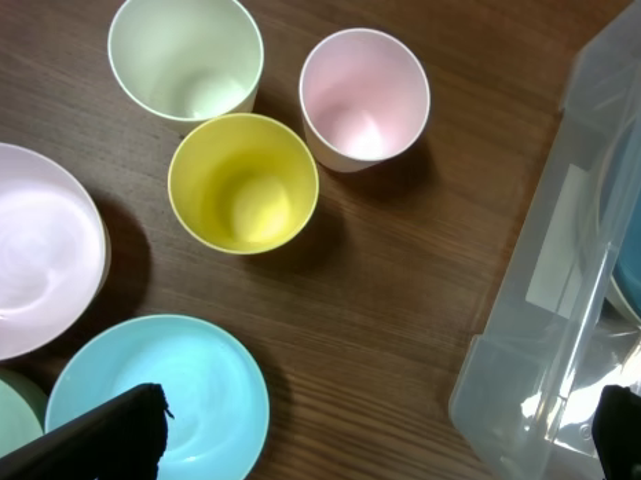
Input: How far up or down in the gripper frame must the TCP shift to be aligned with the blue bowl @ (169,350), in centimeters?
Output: 12.0 down
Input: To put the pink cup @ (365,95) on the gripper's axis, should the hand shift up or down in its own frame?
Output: up
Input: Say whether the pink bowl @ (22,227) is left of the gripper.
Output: yes
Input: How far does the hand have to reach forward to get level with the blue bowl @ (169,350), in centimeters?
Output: 16.6
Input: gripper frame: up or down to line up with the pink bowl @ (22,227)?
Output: down
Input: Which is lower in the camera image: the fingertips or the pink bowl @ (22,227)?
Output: the fingertips
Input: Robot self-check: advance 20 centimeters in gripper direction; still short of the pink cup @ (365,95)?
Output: yes
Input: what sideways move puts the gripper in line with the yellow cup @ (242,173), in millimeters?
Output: 98 to the left
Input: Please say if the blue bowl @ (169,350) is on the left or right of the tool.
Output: left
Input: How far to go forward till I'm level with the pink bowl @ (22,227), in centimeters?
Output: 18.7
